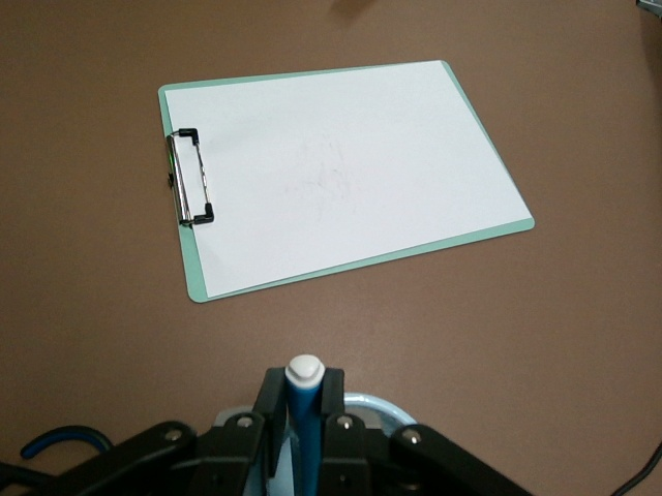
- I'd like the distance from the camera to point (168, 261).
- 30.3 centimeters.
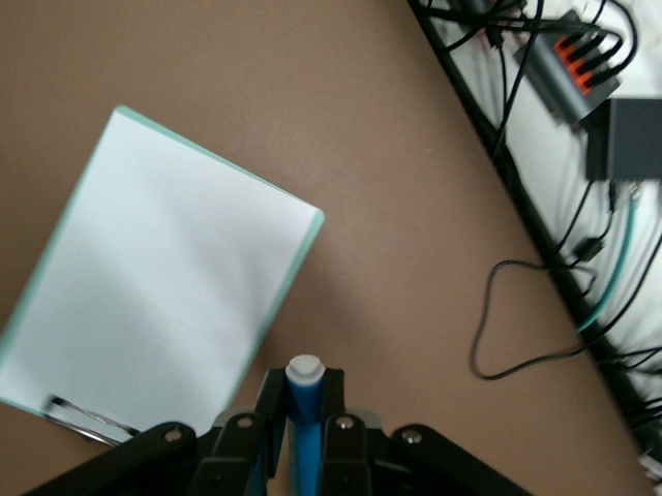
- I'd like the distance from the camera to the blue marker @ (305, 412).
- 15.1 centimeters.
